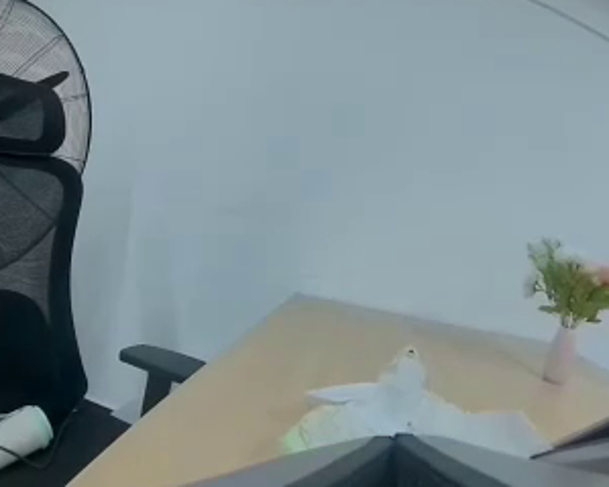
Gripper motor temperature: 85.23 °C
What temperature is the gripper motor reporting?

The gripper motor is reporting 85.23 °C.

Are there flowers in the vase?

Yes, the vase holds flowers with green foliage.

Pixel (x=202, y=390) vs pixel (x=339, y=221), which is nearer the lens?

Pixel (x=202, y=390)

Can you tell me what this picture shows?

It shows a light wood-coloured tabletop with a crumpled whitish item and a small vase of flowers on it, beside a black office chair and a large round fan against a pale wall.

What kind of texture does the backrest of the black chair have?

The chair's backrest has a mesh texture.

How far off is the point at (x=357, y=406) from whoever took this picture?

About 0.212 meters

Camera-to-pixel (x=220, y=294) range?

About 1.056 meters

